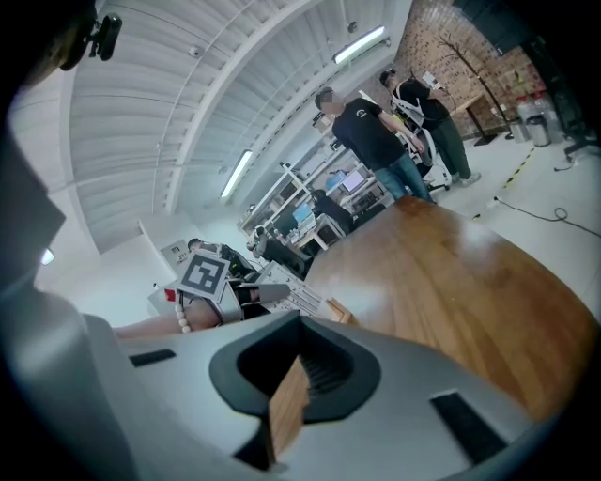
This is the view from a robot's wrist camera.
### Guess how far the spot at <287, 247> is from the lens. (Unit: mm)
The depth is 1822 millimetres.

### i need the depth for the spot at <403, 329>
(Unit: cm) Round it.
The camera is 17 centimetres from the spot at <403, 329>.

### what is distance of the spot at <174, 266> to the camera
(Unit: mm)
1825 millimetres or so.

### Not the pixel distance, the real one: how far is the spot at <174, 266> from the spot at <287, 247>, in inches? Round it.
approx 74 inches

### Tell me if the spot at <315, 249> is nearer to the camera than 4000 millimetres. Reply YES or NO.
YES

